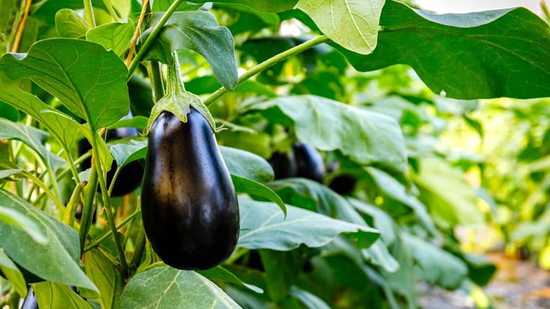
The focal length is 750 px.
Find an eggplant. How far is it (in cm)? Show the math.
Position in the image: (187, 195)
Edge pixels: (175, 116), (200, 269)
Size in pixels = √((200 − 175)² + (269 − 116)²) = 155 px
True size ≈ 14.0 cm
Distance = focal length × true size / size in pixels = 750 × 14.0 / 155 = 67.7 cm
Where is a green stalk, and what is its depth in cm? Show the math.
Position in the image: (108, 209)
Edge pixels: (93, 135), (124, 278)
Size in pixels = √((124 − 93)² + (278 − 135)²) = 146 px
True size ≈ 14.4 cm
Distance = focal length × true size / size in pixels = 750 × 14.4 / 146 = 74.0 cm
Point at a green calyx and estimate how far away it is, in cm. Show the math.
Position in the image: (178, 99)
Edge pixels: (168, 66), (214, 131)
Size in pixels = √((214 − 168)² + (131 − 66)²) = 80 px
True size ≈ 7.6 cm
Distance = focal length × true size / size in pixels = 750 × 7.6 / 80 = 71.2 cm
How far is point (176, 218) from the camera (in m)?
0.666
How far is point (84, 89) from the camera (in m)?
0.703
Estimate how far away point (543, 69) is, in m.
0.807
